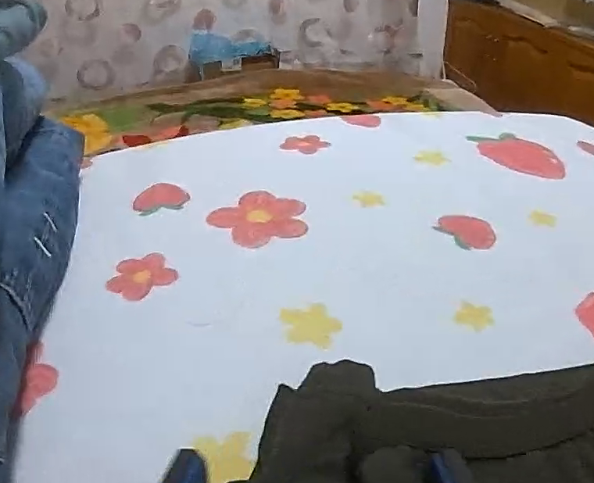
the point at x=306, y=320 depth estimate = 203 millimetres.
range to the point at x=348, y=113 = 1184 millimetres.
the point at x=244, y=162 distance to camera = 325 millimetres.
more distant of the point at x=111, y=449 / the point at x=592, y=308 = The point at x=592, y=308.
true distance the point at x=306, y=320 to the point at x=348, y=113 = 1051 millimetres.
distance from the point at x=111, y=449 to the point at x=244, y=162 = 217 millimetres.
